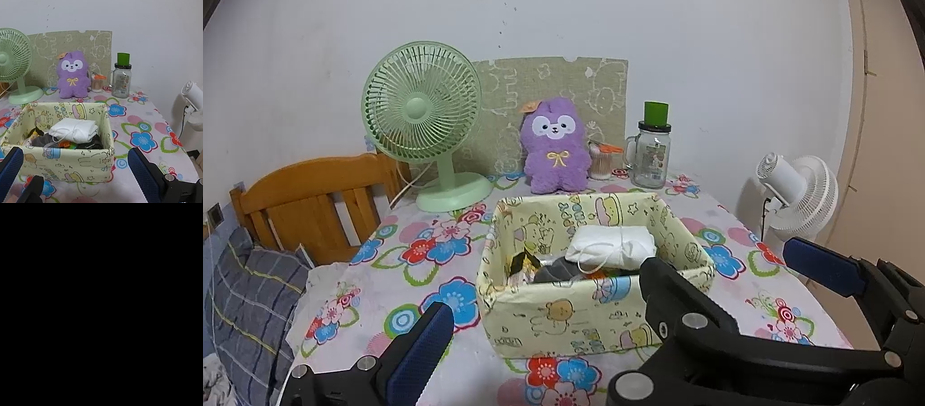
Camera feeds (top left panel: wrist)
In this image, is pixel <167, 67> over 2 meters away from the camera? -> no
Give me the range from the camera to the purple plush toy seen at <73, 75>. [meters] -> 0.539 meters
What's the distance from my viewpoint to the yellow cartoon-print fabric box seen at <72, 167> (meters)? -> 0.201 meters
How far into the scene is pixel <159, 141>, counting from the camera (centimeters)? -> 35.2 centimeters
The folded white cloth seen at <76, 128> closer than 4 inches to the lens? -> no
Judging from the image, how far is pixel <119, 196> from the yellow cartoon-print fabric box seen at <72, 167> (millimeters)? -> 110 millimeters
